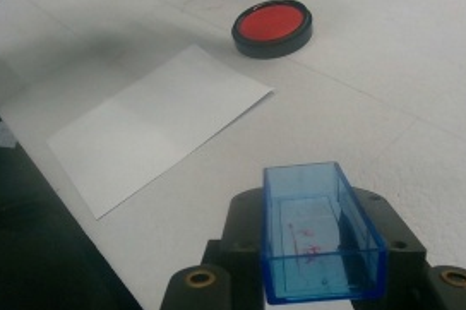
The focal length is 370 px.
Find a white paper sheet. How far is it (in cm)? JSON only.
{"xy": [132, 137], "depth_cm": 27.8}
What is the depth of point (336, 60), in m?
0.290
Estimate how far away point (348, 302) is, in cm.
18.0
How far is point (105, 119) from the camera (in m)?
0.296
